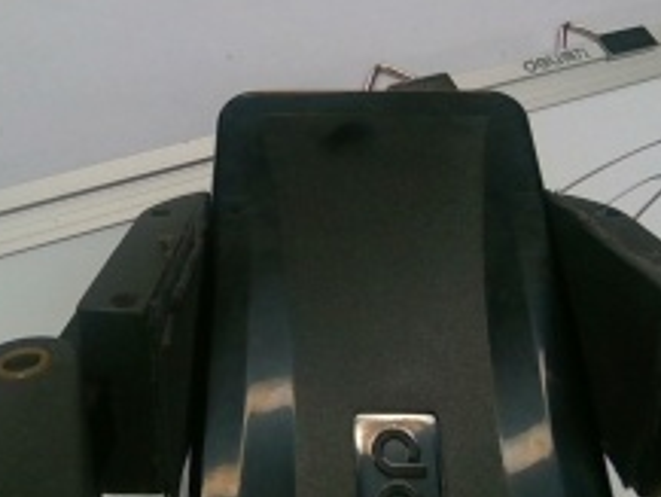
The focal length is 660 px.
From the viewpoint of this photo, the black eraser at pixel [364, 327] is 8.3 centimetres away.
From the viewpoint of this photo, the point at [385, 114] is 9.8 centimetres away.
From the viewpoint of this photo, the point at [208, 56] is 19.4 centimetres away.
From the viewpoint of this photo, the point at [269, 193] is 9.2 centimetres away.
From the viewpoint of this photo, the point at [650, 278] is 7.3 centimetres away.
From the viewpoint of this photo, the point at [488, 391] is 7.9 centimetres away.
